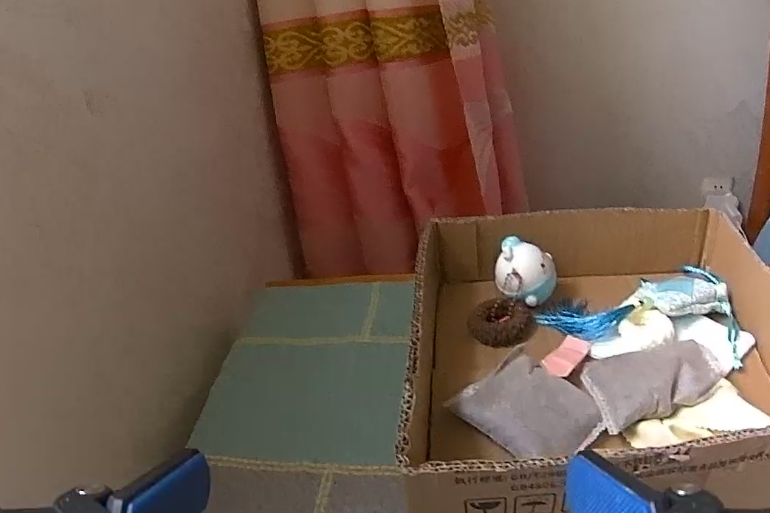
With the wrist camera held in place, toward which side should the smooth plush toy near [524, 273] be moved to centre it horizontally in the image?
left
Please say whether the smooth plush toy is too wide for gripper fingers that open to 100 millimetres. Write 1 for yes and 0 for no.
0
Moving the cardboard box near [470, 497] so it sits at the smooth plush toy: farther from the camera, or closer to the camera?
farther
